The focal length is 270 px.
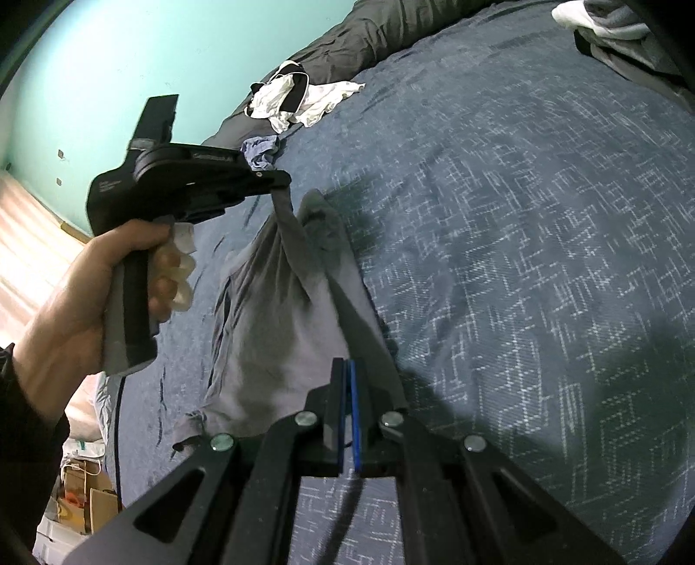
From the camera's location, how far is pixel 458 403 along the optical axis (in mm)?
109

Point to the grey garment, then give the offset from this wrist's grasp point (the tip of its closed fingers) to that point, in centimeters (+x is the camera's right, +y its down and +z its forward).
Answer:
(278,330), offset (-5.7, -1.2, 8.0)

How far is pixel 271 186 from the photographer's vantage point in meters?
0.22

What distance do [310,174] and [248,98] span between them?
0.77 m

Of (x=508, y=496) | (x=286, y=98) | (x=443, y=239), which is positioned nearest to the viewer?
(x=508, y=496)

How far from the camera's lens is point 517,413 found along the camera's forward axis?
0.288 feet

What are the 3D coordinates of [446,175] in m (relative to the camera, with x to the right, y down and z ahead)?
(0.076, -0.095, 0.180)

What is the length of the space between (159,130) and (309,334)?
0.629 ft

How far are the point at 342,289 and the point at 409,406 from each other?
96mm

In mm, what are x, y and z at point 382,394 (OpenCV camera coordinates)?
(13, 36, 98)

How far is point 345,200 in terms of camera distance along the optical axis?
0.842 ft

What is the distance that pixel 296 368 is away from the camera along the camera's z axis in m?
0.18

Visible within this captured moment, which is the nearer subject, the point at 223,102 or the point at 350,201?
the point at 350,201

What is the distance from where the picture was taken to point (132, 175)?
11.0cm

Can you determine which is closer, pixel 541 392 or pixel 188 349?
pixel 541 392

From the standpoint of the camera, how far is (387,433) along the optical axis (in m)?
0.07

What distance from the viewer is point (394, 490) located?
0.11 metres

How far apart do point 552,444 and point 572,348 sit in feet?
0.14

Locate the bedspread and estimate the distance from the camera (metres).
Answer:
[521,260], 0.117 metres
